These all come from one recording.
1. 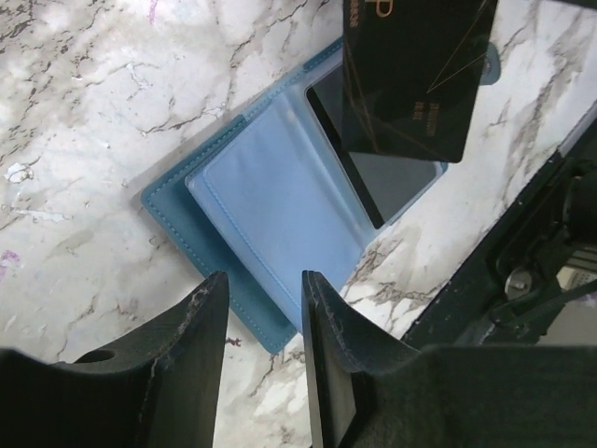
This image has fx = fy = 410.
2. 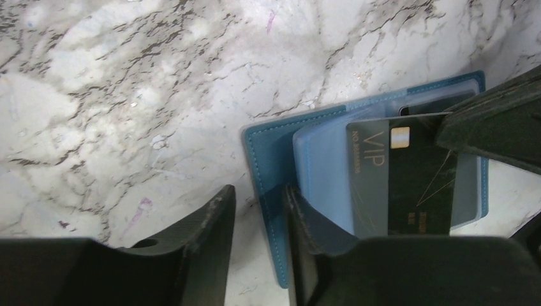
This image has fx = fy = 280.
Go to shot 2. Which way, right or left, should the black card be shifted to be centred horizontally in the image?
left
